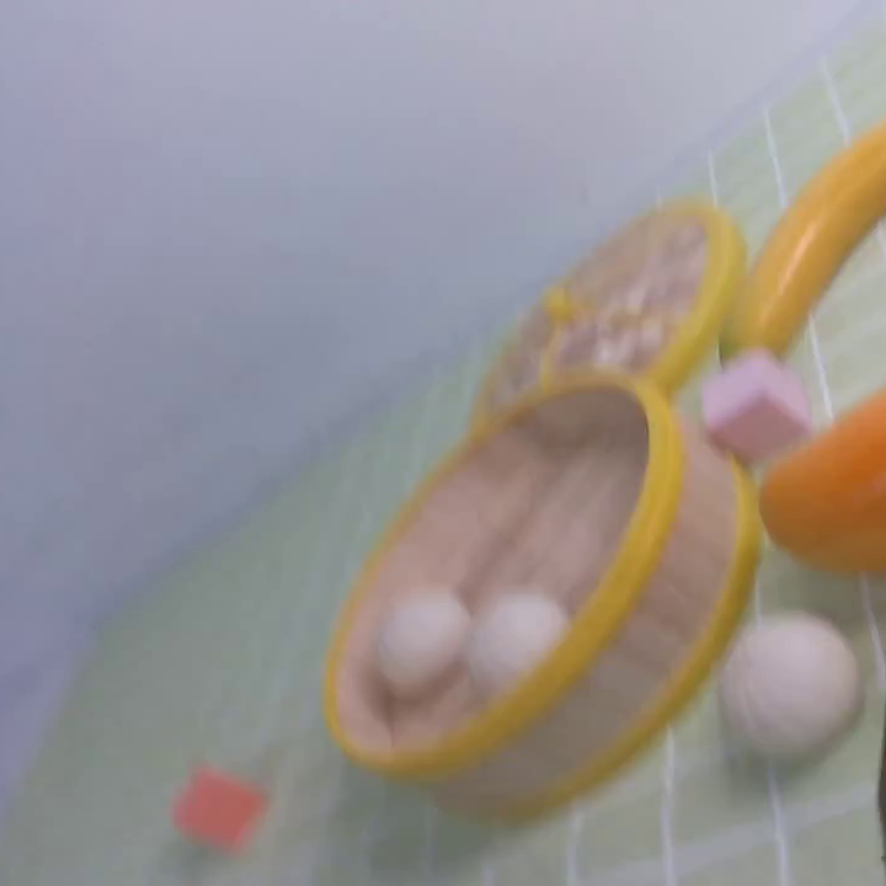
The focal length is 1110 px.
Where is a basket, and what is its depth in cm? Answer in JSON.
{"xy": [590, 506], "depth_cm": 53.4}
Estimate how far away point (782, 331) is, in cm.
53.2
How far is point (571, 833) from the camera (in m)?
0.449
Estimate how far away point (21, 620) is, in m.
1.091
